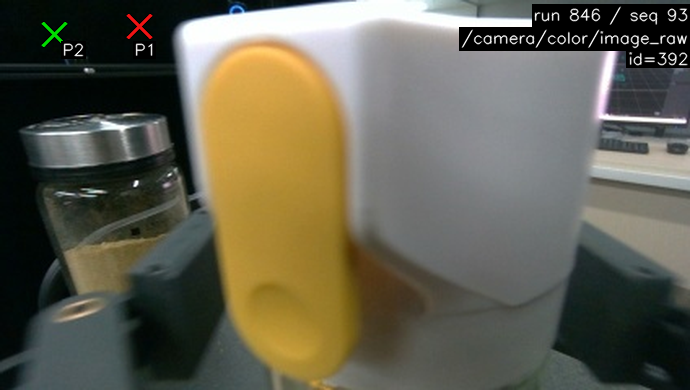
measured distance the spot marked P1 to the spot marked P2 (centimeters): 23.1
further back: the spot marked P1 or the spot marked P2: spot marked P1
